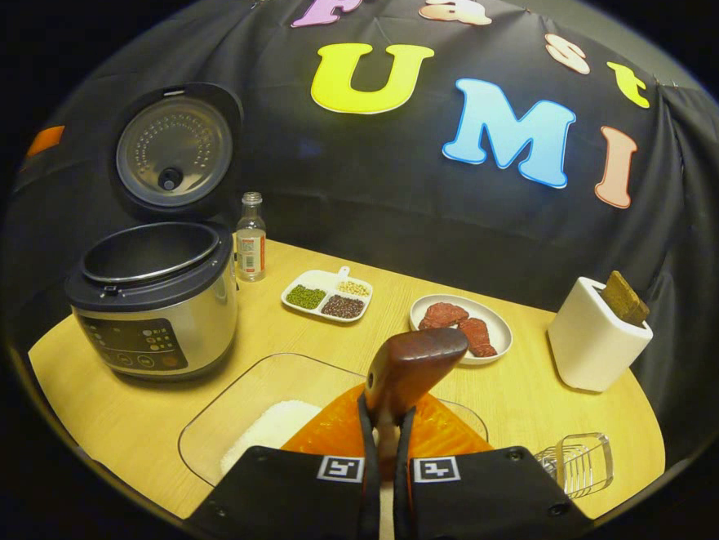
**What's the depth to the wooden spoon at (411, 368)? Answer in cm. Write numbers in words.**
eight centimetres

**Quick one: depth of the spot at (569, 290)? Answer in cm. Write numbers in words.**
sixty-seven centimetres

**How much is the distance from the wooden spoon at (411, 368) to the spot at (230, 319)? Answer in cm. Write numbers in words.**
thirty centimetres

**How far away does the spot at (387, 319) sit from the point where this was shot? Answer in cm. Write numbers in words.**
forty-nine centimetres

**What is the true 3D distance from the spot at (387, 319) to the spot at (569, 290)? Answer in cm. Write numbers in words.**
sixty-six centimetres

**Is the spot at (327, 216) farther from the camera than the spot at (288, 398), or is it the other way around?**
the spot at (327, 216)

